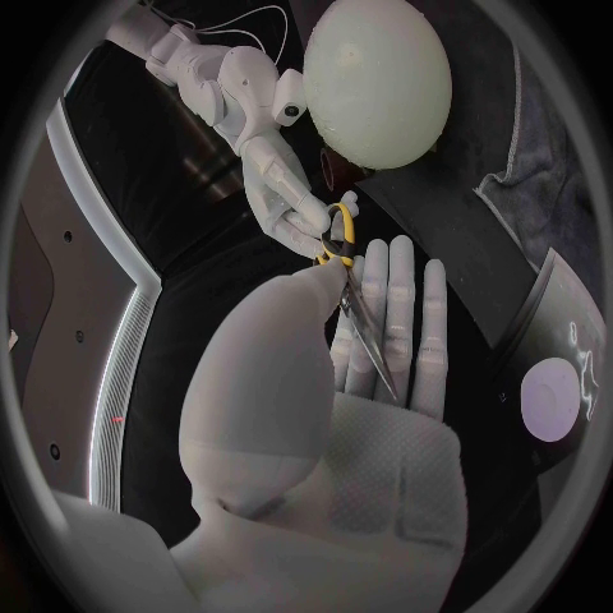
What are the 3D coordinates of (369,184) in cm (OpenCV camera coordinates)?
(16.0, -25.0, 39.7)

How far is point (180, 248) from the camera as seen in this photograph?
3.524 ft

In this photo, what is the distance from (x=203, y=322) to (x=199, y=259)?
0.523m

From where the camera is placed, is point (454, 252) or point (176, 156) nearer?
point (454, 252)

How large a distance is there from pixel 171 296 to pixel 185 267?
0.711 feet

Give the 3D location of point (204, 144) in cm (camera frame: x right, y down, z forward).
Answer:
(-61.5, -75.7, 76.0)

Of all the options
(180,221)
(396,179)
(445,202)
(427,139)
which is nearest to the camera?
(427,139)

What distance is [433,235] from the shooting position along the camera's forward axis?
0.239 m

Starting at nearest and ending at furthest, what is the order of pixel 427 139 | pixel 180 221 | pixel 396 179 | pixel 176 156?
pixel 427 139 < pixel 396 179 < pixel 176 156 < pixel 180 221

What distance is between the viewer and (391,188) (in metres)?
0.312

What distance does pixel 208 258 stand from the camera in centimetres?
109.3

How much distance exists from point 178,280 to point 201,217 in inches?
16.99

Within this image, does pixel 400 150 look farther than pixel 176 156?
No

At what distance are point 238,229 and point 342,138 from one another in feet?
3.690

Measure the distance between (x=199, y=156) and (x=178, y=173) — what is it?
0.544 feet

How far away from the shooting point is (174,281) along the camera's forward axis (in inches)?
44.39

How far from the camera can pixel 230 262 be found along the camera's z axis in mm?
980

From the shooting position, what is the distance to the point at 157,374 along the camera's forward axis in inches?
28.56

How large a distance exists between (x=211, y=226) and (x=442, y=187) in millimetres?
1298

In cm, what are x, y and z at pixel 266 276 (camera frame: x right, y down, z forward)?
(-20.5, -10.7, 82.2)

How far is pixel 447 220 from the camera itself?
0.647 ft

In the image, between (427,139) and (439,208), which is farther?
(439,208)

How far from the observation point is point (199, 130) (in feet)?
2.293
